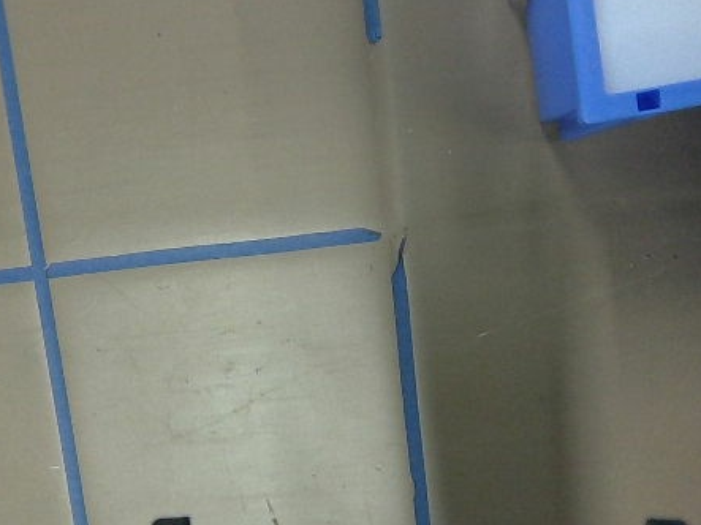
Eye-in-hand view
How far back from the lens is point (553, 116) (inches)? Reply in plain English.
=> Around 17.3 inches.
How far back from the lens is point (253, 154) (inches)? Reply in plain English.
=> Around 18.9 inches.
How far back from the lens is point (280, 366) (inches)? Reply in plain English.
=> Around 19.4 inches.
